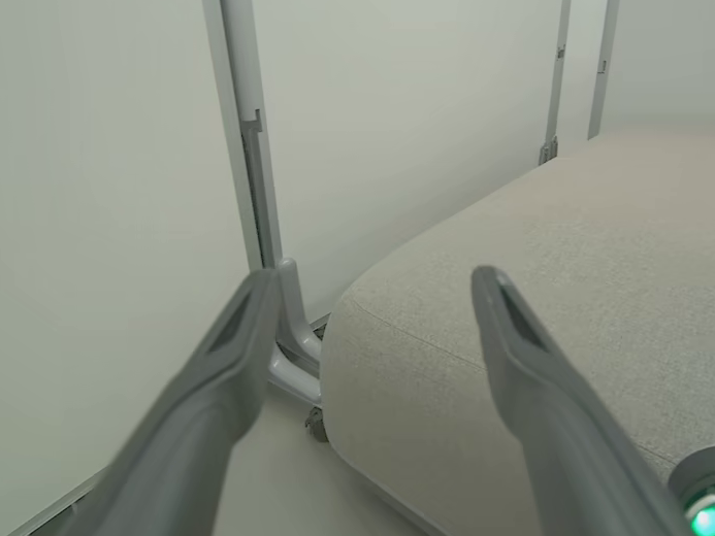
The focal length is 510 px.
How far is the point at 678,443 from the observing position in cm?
37.0

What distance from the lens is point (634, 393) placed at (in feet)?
1.337

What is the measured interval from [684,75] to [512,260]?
1.018 meters

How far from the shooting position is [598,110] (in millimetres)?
1417

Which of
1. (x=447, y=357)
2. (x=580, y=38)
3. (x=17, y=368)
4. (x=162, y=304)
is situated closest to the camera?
(x=447, y=357)

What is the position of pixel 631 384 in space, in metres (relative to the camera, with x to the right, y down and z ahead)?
(0.233, 0.100, 0.413)

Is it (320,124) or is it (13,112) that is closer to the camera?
(13,112)

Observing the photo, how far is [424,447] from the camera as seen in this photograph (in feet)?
1.734

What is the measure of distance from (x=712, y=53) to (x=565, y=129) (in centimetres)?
44.6

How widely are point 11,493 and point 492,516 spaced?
1.914ft

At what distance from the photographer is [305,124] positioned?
82.6 cm

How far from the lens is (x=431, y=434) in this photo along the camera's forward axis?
513mm

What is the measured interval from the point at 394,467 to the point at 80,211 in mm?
475

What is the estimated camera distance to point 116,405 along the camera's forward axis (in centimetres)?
72.4

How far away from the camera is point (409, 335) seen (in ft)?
1.744

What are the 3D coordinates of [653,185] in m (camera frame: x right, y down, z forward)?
(0.459, -0.128, 0.740)

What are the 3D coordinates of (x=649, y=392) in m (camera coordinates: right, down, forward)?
(0.242, 0.104, 0.403)

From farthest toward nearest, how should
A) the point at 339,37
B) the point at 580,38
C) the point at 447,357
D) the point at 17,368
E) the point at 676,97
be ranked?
the point at 580,38 → the point at 676,97 → the point at 339,37 → the point at 17,368 → the point at 447,357

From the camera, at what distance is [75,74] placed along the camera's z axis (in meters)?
0.562

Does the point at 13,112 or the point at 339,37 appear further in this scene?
the point at 339,37

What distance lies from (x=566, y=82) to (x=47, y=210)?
1399 mm

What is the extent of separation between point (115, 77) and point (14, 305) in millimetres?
285

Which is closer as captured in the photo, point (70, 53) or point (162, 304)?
point (70, 53)
